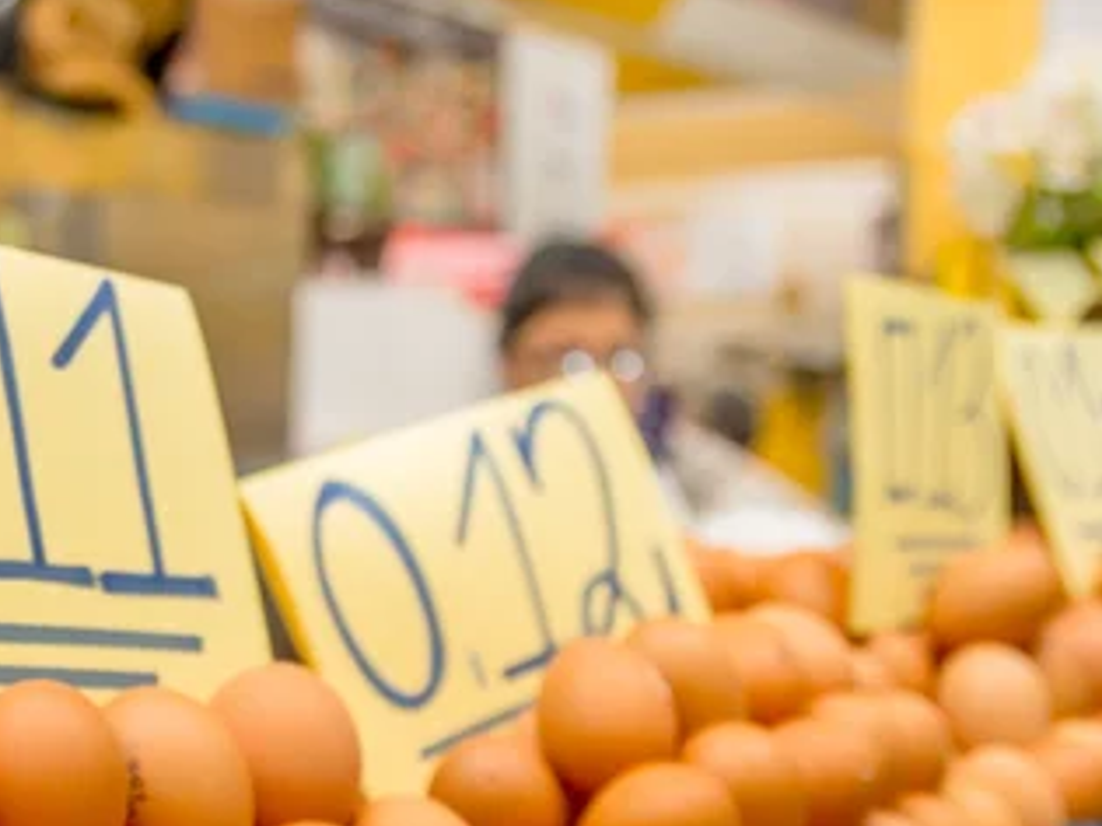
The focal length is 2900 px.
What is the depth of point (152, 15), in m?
3.356
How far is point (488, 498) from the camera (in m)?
1.512
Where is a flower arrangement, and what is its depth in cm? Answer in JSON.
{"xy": [1096, 155], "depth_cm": 269.7}
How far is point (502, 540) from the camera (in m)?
1.506
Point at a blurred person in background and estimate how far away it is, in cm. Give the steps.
Position in the image: (613, 341)
Edge pixels: (523, 267), (788, 544)
Size in the image = √((788 - 523)² + (544 - 267)²) = 383 px
Actual size ≈ 44.5 cm
Distance from the camera = focal length × actual size / size in the image = 2900 × 44.5 / 383 = 336.9 cm
